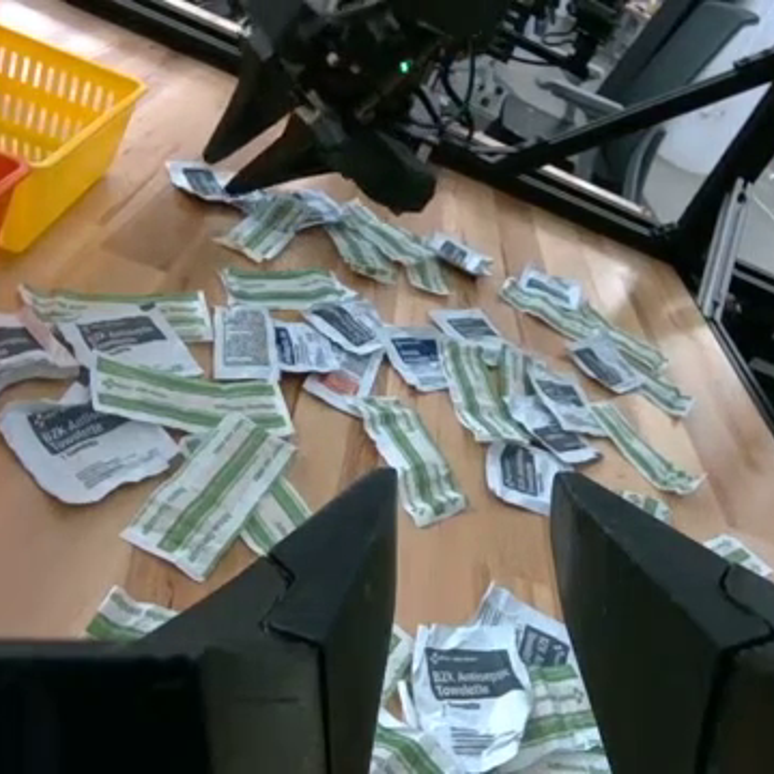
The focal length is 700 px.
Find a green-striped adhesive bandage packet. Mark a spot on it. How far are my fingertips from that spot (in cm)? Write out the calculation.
Where the fingertips would meet: pixel (479, 514), depth ≈ 11.0 cm
Green-striped adhesive bandage packet: pixel (188, 523), depth ≈ 26.9 cm
Ahead = object depth - fingertip depth = 26.9 - 11.0 = 15.9 cm
Right of the fingertips ≈ -9.8 cm
Down from the fingertips ≈ 3.2 cm
Straight-line distance = √(ahead² + right² + down²) = √(15.9² + (-9.8)² + 3.2²) = 18.9 cm
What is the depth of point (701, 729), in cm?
6.3
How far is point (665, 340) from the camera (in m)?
0.61
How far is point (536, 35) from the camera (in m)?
2.28
